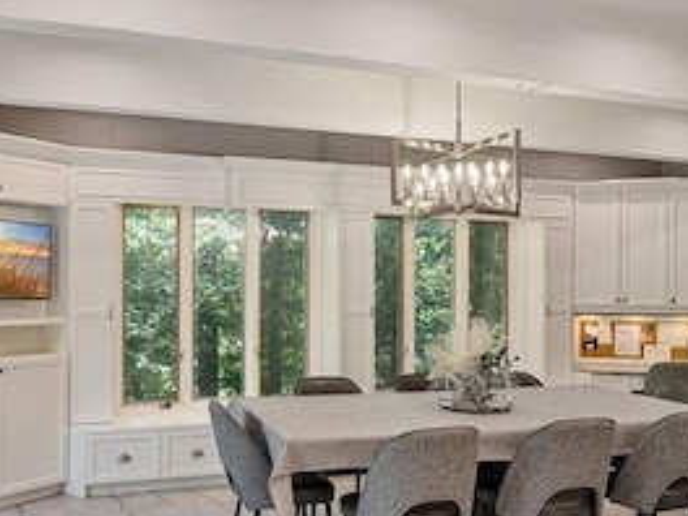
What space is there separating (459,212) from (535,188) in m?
2.79

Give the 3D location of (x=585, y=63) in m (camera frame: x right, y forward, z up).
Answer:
(1.30, 4.18, 1.05)

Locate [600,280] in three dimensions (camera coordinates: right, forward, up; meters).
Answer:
(2.35, 7.01, -0.21)

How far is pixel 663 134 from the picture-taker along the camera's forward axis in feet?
19.6

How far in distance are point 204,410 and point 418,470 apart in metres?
3.05

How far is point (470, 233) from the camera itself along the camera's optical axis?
22.2ft

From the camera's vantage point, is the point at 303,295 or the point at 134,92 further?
the point at 303,295

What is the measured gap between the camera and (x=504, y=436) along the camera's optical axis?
364 centimetres

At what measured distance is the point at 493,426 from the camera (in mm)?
3733

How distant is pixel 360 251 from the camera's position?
20.1 ft

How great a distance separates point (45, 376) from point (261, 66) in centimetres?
257

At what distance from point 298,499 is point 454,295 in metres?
3.27

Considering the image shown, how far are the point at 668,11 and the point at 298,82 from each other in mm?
2171

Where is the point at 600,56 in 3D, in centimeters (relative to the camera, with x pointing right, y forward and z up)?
(140, 423, 110)

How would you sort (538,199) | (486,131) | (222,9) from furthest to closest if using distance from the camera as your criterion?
(538,199) > (486,131) > (222,9)

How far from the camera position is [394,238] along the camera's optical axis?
21.4ft

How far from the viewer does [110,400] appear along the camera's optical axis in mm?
5421

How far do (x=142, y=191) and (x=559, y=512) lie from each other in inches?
142

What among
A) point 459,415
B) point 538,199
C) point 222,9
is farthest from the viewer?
point 538,199

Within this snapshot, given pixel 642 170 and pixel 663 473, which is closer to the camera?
pixel 663 473

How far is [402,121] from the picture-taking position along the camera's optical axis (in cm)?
520

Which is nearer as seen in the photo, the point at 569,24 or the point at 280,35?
the point at 280,35

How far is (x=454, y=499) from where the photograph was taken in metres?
3.29
